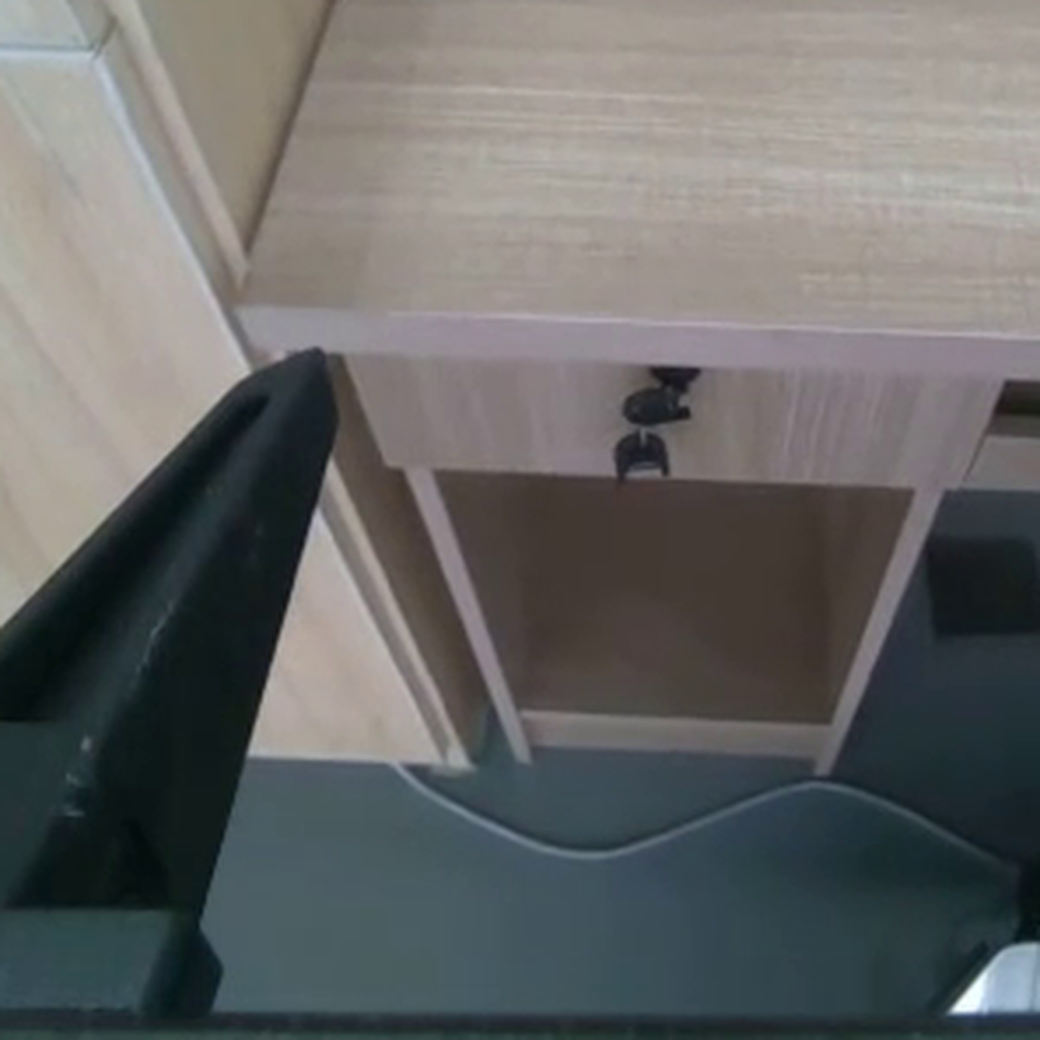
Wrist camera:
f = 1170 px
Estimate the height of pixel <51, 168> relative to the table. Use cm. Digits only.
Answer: 5.8
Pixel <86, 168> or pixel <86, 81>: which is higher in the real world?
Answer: pixel <86, 81>
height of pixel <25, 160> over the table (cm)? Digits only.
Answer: 6.2
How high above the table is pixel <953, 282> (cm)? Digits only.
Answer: 0.0
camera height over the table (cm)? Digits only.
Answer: 35.3
